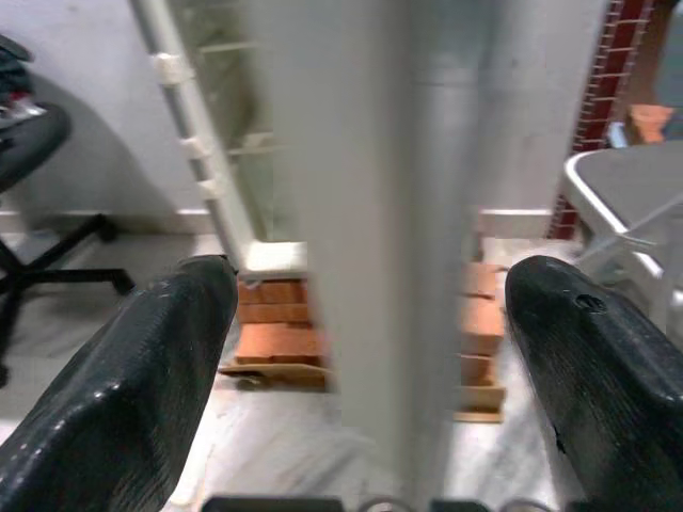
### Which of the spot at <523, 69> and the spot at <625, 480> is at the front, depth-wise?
The spot at <625, 480>.

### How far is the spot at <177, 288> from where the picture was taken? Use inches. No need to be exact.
Approximately 3 in.

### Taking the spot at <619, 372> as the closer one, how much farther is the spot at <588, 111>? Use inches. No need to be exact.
Approximately 33 in.

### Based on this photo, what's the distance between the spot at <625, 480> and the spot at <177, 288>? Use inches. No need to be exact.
Approximately 3 in.

